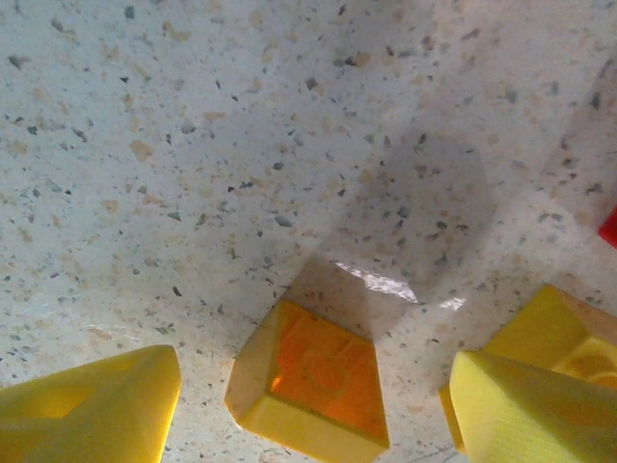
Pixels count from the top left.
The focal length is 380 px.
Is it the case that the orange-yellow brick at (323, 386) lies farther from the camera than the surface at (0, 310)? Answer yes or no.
no
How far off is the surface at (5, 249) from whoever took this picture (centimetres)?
~9.9 cm
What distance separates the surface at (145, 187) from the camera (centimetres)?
~8.9 cm
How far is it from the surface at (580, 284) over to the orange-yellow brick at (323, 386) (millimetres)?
~71 mm
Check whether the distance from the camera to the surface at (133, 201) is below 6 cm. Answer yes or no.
no
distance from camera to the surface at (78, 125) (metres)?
~0.082 m
